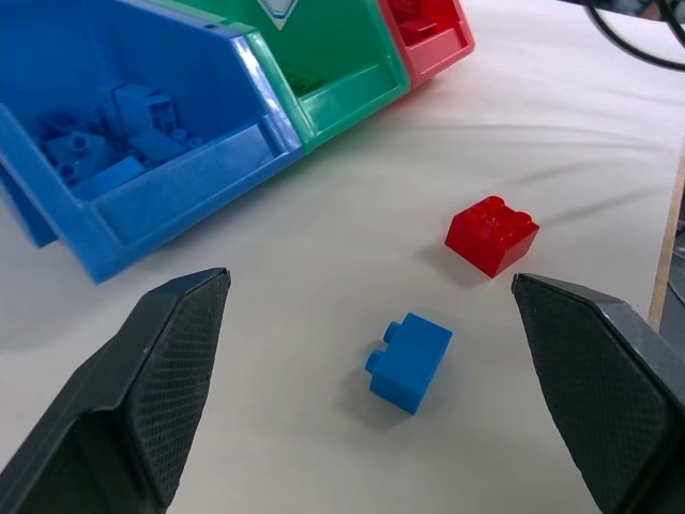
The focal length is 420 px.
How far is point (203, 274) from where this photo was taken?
0.095 metres

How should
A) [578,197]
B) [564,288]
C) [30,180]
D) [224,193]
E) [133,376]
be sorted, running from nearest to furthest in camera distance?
[133,376] → [564,288] → [30,180] → [224,193] → [578,197]

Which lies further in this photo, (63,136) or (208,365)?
(63,136)

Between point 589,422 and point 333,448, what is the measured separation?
0.100 metres

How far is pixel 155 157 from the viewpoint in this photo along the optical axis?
0.246 metres

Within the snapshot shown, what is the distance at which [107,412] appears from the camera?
0.056 m

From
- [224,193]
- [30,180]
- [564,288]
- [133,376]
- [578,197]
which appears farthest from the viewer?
[578,197]

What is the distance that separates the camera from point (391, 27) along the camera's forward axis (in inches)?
12.05

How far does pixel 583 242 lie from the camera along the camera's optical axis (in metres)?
0.240

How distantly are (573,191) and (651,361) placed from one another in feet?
0.807

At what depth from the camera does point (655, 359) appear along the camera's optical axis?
0.207 ft

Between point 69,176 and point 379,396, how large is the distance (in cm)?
19.0

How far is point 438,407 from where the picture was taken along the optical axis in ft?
0.539

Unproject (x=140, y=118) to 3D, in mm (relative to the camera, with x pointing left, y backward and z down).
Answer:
(127, -264, -88)

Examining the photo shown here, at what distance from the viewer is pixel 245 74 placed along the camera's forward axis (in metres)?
0.221

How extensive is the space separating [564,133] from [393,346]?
10.39 inches

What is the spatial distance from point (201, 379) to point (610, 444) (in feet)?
0.239

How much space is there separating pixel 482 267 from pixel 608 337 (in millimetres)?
155

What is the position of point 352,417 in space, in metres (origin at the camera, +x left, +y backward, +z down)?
(-0.004, -0.160, 0.060)

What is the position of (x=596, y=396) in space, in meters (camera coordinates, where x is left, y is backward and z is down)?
(-0.043, -0.071, 0.023)

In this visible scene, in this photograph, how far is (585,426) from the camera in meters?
0.073

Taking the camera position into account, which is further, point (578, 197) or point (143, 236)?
point (578, 197)

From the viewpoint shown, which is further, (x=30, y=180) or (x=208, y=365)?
(x=30, y=180)
